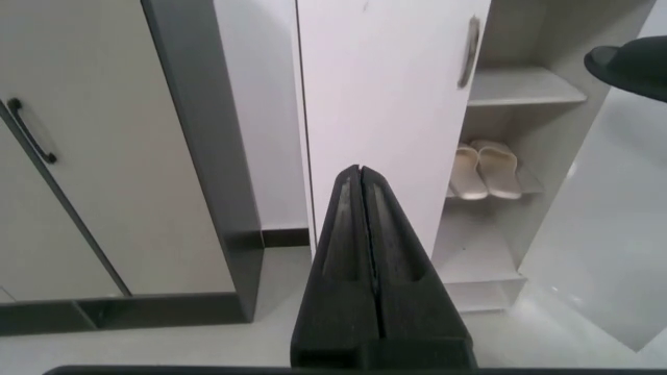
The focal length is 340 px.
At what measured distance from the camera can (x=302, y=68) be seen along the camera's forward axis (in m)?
0.449

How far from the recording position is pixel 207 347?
814 millimetres

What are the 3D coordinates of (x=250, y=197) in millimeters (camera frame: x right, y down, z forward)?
(-198, 12, 867)

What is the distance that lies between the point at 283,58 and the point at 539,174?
0.558m

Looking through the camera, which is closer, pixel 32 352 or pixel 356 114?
pixel 356 114

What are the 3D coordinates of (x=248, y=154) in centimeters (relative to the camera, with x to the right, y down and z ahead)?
(-19.6, -9.1, 83.5)

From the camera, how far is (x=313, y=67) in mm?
448

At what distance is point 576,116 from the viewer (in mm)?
566

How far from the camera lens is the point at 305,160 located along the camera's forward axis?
1.764 ft

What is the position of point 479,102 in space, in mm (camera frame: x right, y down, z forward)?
(237, -142, 547)

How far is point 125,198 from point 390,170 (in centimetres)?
43.9

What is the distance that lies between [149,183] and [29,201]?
21.9cm

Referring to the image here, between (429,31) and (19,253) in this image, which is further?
(19,253)

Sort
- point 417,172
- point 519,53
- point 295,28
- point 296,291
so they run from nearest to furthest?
1. point 295,28
2. point 417,172
3. point 519,53
4. point 296,291

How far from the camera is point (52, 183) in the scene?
1.833 feet

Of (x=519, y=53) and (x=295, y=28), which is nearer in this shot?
(x=295, y=28)

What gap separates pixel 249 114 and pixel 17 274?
0.572m

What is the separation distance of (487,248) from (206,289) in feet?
2.118

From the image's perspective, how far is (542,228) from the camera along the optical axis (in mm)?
659

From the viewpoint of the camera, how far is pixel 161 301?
0.784m

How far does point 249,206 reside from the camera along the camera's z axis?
852mm

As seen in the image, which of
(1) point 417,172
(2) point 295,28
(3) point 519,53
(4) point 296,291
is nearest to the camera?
(2) point 295,28

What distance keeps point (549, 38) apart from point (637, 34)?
0.653ft
